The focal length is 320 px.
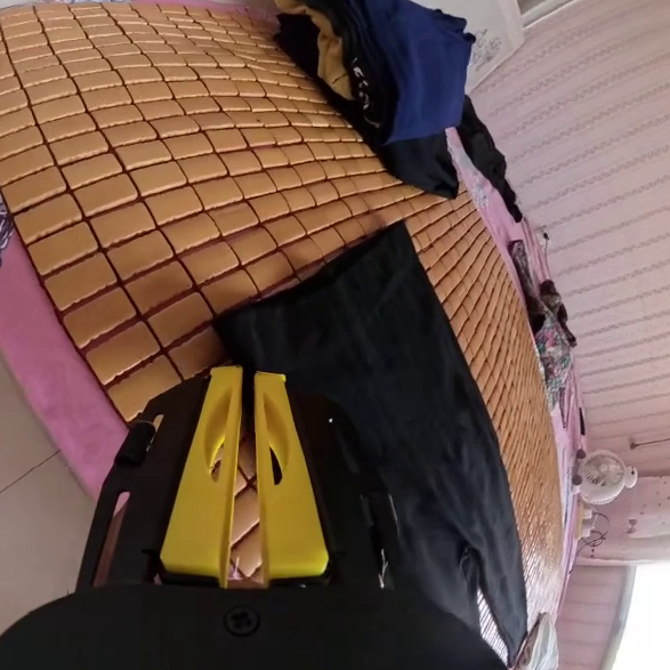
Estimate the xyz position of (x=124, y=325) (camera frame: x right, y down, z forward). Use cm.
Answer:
(-11.3, -0.7, 15.0)

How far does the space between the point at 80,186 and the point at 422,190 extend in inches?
18.39

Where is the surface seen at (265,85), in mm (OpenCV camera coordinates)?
(-60, -286, 300)

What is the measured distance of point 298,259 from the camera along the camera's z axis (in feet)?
0.83

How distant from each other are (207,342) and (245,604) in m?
0.16

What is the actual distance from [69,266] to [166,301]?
0.203 feet

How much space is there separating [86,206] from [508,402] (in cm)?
62.1

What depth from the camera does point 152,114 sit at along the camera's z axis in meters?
0.19

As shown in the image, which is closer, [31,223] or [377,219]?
[31,223]

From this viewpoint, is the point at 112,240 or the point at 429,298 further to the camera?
the point at 429,298

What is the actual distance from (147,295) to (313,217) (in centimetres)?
17.0

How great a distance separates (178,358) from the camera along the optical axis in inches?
6.53

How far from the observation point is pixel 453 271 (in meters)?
0.48

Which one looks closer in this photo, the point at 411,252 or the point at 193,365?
the point at 193,365

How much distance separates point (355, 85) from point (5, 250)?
41.2 centimetres

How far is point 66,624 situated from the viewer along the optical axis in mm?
26

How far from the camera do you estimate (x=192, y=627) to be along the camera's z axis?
3.5cm

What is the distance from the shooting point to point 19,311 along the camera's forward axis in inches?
4.79

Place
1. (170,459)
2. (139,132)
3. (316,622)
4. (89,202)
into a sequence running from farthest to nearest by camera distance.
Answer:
(139,132) → (89,202) → (170,459) → (316,622)

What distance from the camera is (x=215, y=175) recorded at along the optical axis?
21.9 centimetres

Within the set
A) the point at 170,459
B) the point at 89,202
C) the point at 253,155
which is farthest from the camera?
the point at 253,155

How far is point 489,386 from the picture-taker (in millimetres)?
476

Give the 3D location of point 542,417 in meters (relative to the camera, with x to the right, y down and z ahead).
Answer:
(0.556, 0.194, 0.752)
